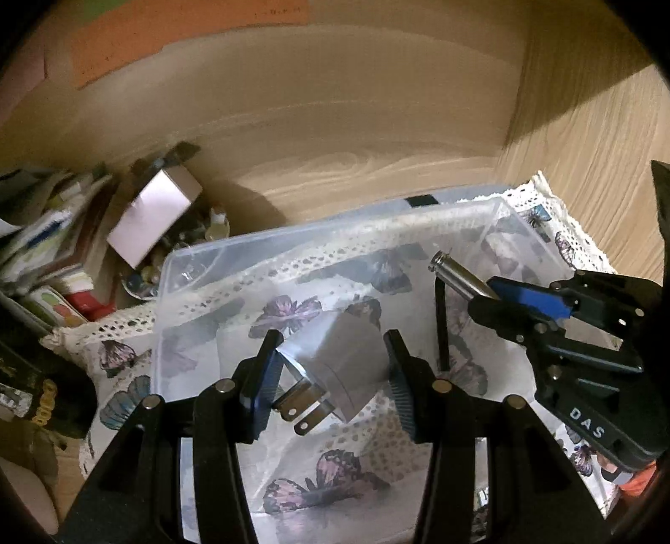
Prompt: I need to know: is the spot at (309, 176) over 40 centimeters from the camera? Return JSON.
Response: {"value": false}

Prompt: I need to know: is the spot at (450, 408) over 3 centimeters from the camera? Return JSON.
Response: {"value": true}

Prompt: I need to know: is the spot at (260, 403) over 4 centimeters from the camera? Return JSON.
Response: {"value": true}

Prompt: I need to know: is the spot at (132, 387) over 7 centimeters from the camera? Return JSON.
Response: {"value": true}

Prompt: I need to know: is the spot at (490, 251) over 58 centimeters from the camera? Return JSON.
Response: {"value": false}

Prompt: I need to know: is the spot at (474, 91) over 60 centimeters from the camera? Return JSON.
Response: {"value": false}

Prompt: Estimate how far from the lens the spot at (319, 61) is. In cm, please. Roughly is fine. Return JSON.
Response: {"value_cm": 17}

